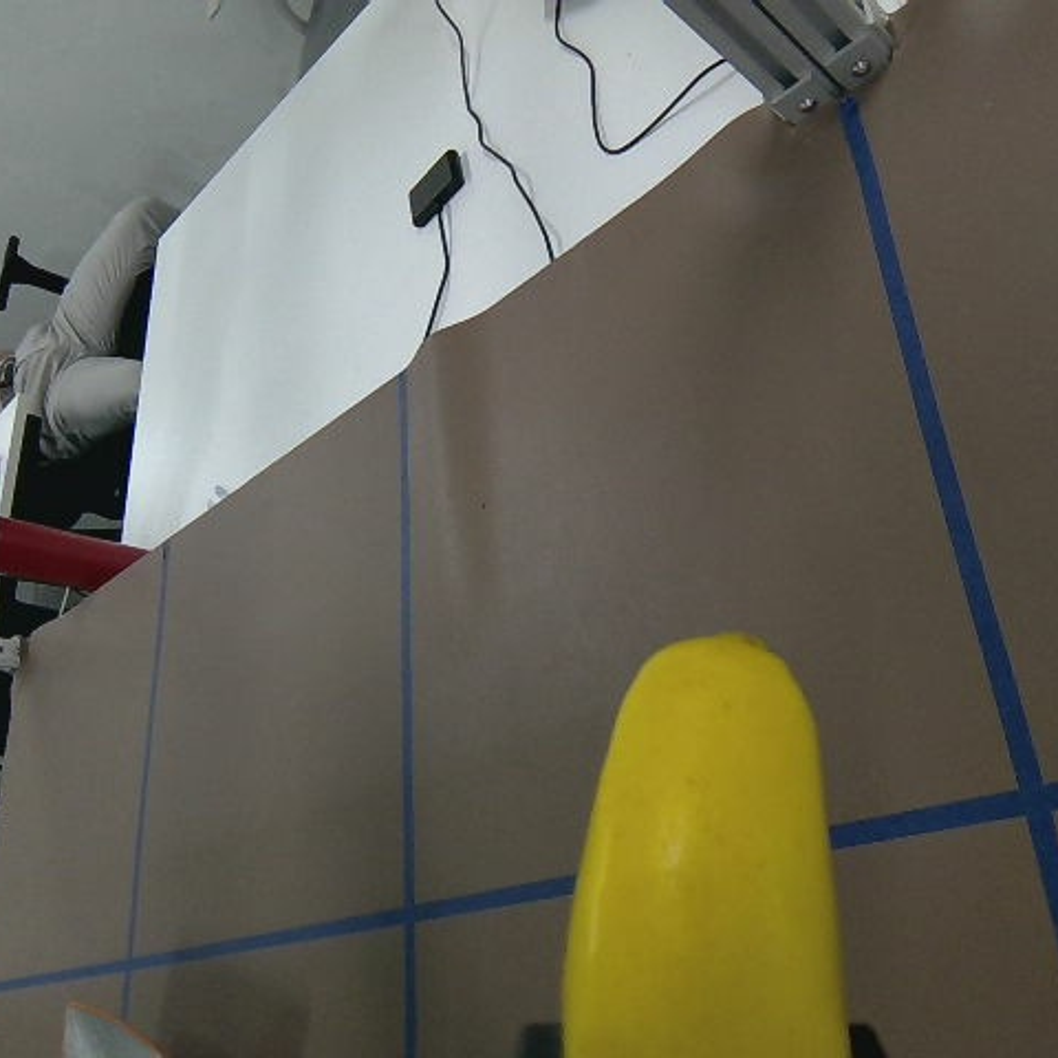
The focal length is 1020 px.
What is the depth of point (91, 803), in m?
1.01
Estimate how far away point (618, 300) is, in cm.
63.5
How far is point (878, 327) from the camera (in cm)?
49.6
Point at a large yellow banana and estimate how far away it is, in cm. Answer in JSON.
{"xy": [704, 931], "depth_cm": 14.9}
